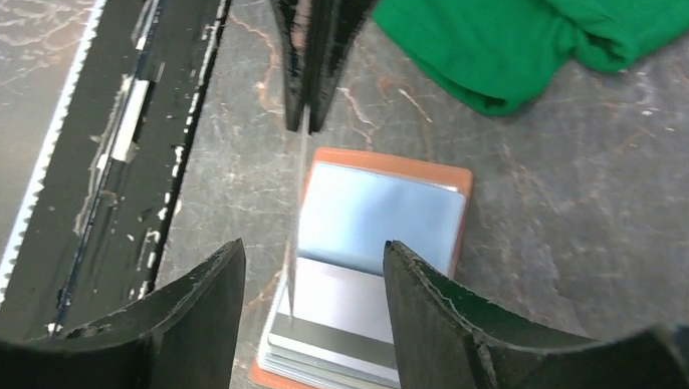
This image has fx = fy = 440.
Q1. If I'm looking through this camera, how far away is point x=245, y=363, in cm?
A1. Depth: 26.8 cm.

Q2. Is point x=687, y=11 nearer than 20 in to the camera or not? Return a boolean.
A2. true

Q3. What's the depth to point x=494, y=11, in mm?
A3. Looks like 310 mm.

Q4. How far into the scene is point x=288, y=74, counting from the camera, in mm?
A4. 121 mm or so.

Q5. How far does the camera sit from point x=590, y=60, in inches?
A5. It's 11.2 in away.

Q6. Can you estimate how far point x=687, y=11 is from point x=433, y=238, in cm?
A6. It comes to 21.3 cm.

